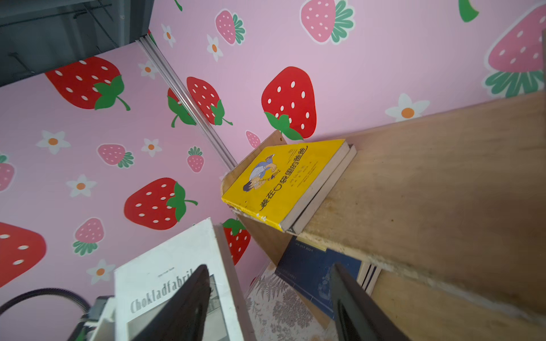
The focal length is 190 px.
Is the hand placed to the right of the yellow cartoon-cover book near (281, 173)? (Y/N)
N

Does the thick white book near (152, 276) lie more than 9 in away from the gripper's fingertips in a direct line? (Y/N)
Y

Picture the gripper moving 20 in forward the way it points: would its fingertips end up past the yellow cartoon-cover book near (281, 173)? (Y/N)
Y

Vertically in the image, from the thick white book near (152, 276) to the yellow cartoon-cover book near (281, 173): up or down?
up

